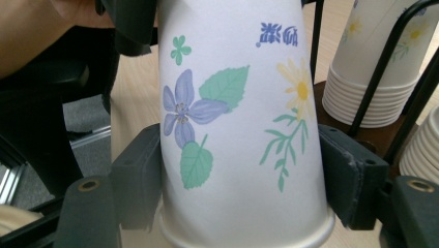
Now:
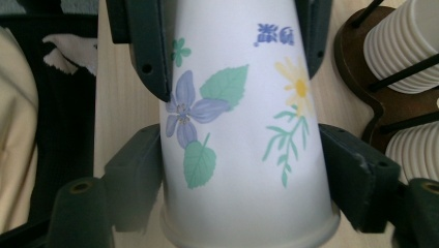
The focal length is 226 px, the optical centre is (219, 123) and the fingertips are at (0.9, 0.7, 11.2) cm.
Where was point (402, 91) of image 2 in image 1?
[377, 126]
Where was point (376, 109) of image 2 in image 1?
[368, 147]
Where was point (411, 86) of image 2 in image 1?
[381, 118]
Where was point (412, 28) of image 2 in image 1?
[343, 82]
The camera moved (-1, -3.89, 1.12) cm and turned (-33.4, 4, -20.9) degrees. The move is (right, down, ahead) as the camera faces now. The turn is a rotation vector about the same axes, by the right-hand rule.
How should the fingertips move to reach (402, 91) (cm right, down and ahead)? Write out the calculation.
Same point in image 1: (377, 126)
Lens distortion: small
With the camera's turn undone = (377, 126) rotated by (33.4, -4, 20.9) degrees = (381, 48)
Parallax in y = 48 - 91 = -43 px
Pixels from centre = 48 - 123 = -75 px
Depth = (focal length * move down - pixels from centre * move ahead) / parallax = (226 * (-3.89) - (-75) * 1.12) / (-43) = (-879.14 - (-84)) / (-43) = -795.14 / (-43) = 18.5 cm
Right of the camera: about 15.2 cm
Down from the camera: about -2.7 cm
Offset = (right, down, depth) - fingertips = (15.2, -2.7, 18.5) - (0.9, 0.7, 11.2) = (14.3, -3.4, 7.3) cm
Between the fingers? no
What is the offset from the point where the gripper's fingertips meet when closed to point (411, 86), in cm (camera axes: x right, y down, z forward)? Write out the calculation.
Same point in image 1: (381, 118)
Lens distortion: small
With the camera's turn undone = (381, 118) rotated by (33.4, -4, 20.9) degrees = (391, 41)
Parallax in y = 41 - 86 = -45 px
Pixels from centre = 41 - 123 = -82 px
Depth = (focal length * move down - pixels from centre * move ahead) / parallax = (226 * (-3.89) - (-82) * 1.12) / (-45) = (-879.14 - (-91.84)) / (-45) = -787.3 / (-45) = 17.5 cm
Right of the camera: about 15.1 cm
Down from the camera: about -2.9 cm
Offset = (right, down, depth) - fingertips = (15.1, -2.9, 17.5) - (0.9, 0.7, 11.2) = (14.2, -3.6, 6.3) cm
Between the fingers? no
